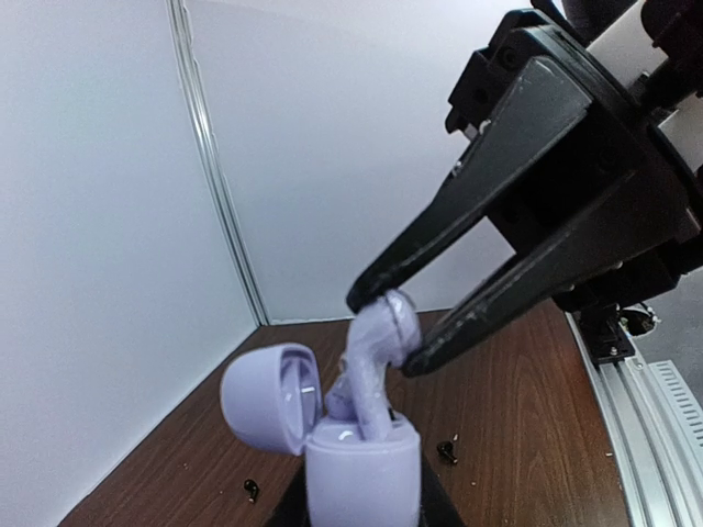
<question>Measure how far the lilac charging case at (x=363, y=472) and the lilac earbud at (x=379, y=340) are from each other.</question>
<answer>As the crow flies, the lilac charging case at (x=363, y=472) to the lilac earbud at (x=379, y=340) is 2.5cm.</answer>
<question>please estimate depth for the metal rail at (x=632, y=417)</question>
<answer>By my estimate, the metal rail at (x=632, y=417) is 33.1cm from the camera.</answer>
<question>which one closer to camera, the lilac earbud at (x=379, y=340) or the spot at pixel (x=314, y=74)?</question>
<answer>Looking at the lilac earbud at (x=379, y=340) and the spot at pixel (x=314, y=74), the camera sits closer to the lilac earbud at (x=379, y=340).</answer>
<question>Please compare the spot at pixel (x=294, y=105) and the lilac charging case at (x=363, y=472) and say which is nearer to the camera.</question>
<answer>Of the two, the spot at pixel (x=294, y=105) and the lilac charging case at (x=363, y=472), the one nearest the camera is the lilac charging case at (x=363, y=472).</answer>
